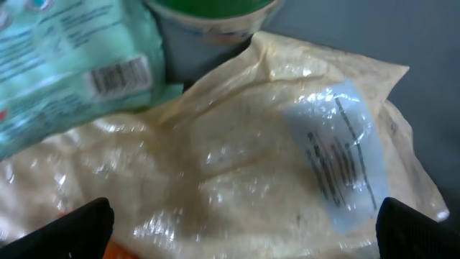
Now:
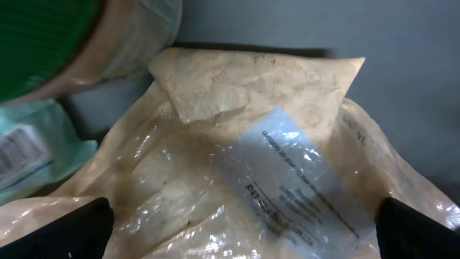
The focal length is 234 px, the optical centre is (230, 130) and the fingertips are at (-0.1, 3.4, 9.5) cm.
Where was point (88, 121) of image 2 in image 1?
[176, 69]
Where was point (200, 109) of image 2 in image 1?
[288, 71]
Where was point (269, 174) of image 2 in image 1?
[329, 125]
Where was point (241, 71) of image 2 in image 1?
[324, 52]
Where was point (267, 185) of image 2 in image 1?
[324, 134]
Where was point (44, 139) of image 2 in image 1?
[151, 72]
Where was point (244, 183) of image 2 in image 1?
[307, 130]
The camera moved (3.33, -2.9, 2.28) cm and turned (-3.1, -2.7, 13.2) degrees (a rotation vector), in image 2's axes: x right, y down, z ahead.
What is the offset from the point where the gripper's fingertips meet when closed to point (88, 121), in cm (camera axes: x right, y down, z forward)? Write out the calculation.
In image 1: (176, 69)
Lens distortion: small
Corrected for the turn = (176, 69) rotated by (3.1, 2.7, -13.2) degrees = (173, 69)
Parallax in x = 173 - 88 = 85 px
Pixels from centre = 173 - 230 = -57 px
Depth = (focal length * move right - pixels from centre * move ahead) / parallax = (234 * 3.33 - (-57) * 2.28) / 85 = (779.22 - (-129.96)) / 85 = 909.18 / 85 = 10.7 cm
Right of the camera = (x - centre x) * depth / focal length = (88 - 230) * 10.7 / 234 = -6.5 cm
Down from the camera = (y - centre y) * depth / focal length = (121 - 130) * 10.7 / 234 = -0.4 cm
From the fingertips = (right, down, depth) - fingertips = (-6.5, -0.4, 10.7) - (-0.1, 3.4, 9.5) = (-6.4, -3.8, 1.2) cm
Would the fingertips close on that exact spot? no
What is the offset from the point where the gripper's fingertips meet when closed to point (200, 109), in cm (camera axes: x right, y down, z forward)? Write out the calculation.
In image 1: (288, 71)
Lens distortion: small
Corrected for the turn = (288, 71) rotated by (3.1, 2.7, -13.2) degrees = (284, 43)
Parallax in x = 284 - 200 = 84 px
Pixels from centre = 284 - 230 = 54 px
Depth = (focal length * move right - pixels from centre * move ahead) / parallax = (234 * 3.33 - 54 * 2.28) / 84 = (779.22 - 123.12) / 84 = 656.1 / 84 = 7.8 cm
Right of the camera = (x - centre x) * depth / focal length = (200 - 230) * 7.8 / 234 = -1.0 cm
Down from the camera = (y - centre y) * depth / focal length = (109 - 130) * 7.8 / 234 = -0.7 cm
From the fingertips = (right, down, depth) - fingertips = (-1.0, -0.7, 7.8) - (-0.1, 3.4, 9.5) = (-0.9, -4.1, -1.7) cm
Would the fingertips close on that exact spot? no
